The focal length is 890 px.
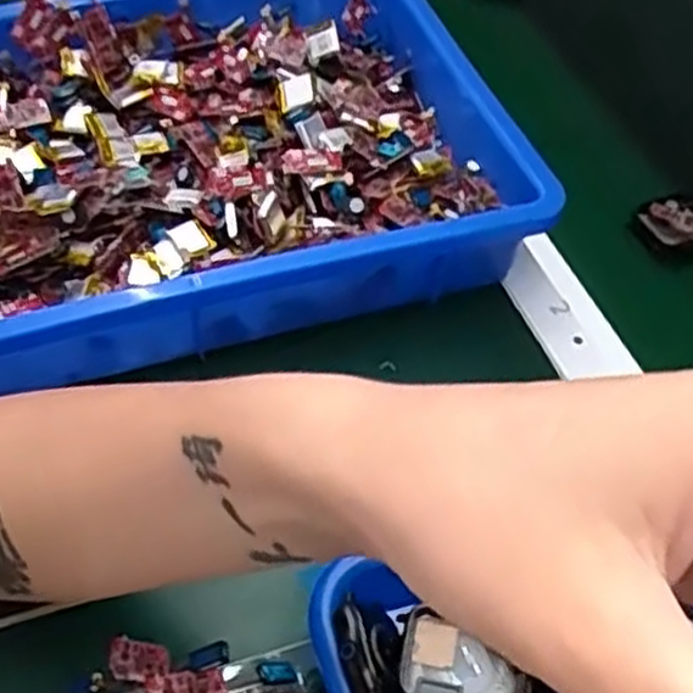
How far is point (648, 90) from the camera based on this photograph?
141.4 centimetres

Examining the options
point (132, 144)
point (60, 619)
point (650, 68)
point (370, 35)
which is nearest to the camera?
point (60, 619)

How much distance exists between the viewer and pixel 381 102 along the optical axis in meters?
0.530

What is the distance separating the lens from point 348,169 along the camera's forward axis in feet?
1.586

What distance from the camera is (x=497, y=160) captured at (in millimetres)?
506

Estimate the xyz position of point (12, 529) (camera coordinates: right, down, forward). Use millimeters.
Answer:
(-106, 58, 273)

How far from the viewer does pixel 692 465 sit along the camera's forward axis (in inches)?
5.67

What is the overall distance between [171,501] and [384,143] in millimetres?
322

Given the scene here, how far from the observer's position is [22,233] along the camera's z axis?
45.6cm

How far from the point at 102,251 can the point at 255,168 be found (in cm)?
9.0

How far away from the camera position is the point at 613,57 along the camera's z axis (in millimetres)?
1328

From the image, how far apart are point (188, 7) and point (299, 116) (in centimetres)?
12.6

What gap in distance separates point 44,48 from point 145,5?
0.224ft

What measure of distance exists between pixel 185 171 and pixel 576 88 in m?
1.017

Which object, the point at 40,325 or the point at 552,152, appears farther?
the point at 552,152

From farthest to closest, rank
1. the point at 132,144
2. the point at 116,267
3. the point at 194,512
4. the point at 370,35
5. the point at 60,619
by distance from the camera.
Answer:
the point at 370,35
the point at 132,144
the point at 116,267
the point at 60,619
the point at 194,512

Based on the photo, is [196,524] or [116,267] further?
[116,267]

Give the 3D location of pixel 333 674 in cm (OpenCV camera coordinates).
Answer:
(-0.5, 11.8, 31.4)

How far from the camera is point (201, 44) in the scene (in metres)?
0.571

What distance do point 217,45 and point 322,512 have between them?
42.8 cm

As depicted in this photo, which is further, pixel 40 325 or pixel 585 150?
pixel 585 150

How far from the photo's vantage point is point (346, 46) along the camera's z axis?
54.7 centimetres

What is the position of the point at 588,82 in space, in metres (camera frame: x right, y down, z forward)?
(0.347, -0.381, 1.361)
